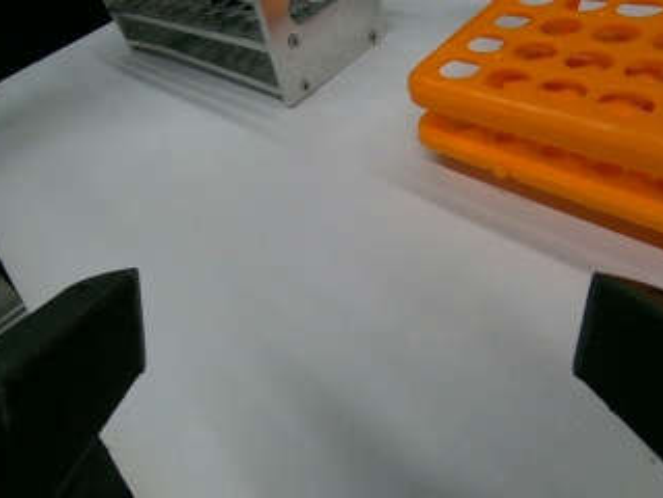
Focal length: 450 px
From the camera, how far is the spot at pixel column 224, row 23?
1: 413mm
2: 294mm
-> 2
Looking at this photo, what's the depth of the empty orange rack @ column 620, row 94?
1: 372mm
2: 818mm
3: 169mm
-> 3
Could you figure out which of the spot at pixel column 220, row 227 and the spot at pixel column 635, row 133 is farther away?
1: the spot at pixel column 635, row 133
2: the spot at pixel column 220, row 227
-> 2
